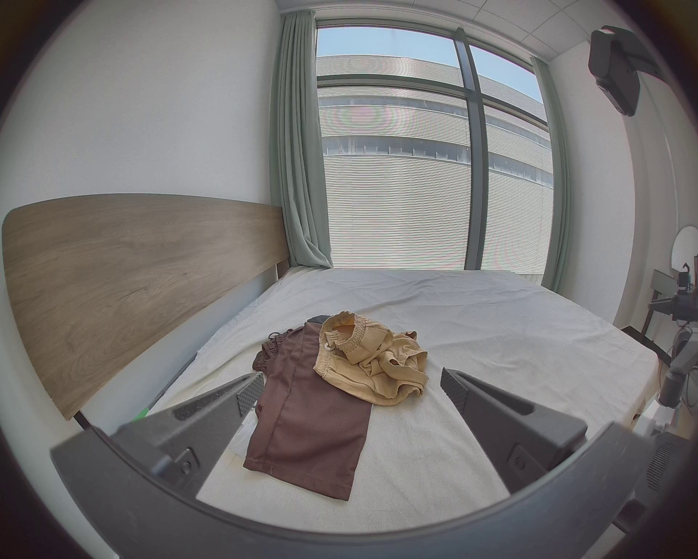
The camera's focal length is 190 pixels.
From the look of it, the surface at x=280, y=424 is 26.7 centimeters from the camera.
Relative to the camera, the surface at x=334, y=112 sits at a depth of 120.8 centimeters.
The surface at x=259, y=136 appears at a camera distance of 98.1 centimeters.
The surface at x=418, y=268 is at a depth of 151.7 centimeters.
From the look of it, the surface at x=473, y=126 is 116.3 centimeters from the camera.
